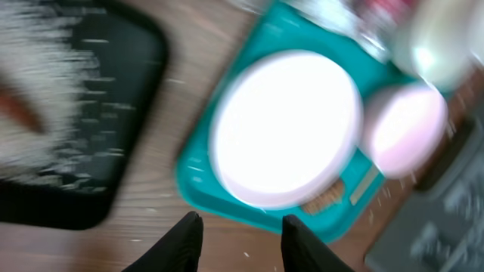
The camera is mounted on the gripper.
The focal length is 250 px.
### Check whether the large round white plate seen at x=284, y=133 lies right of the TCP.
yep

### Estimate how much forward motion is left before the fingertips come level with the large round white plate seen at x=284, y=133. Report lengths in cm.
approx. 19.5 cm

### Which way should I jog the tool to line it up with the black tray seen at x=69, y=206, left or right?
left

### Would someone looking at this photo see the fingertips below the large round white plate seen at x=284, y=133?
yep

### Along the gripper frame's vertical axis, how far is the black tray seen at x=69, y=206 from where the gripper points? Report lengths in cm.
down 8.5 cm

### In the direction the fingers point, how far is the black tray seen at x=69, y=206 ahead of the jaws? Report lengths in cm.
approx. 10.2 cm

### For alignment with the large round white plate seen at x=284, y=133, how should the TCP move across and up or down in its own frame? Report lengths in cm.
right 5.0 cm, down 5.3 cm

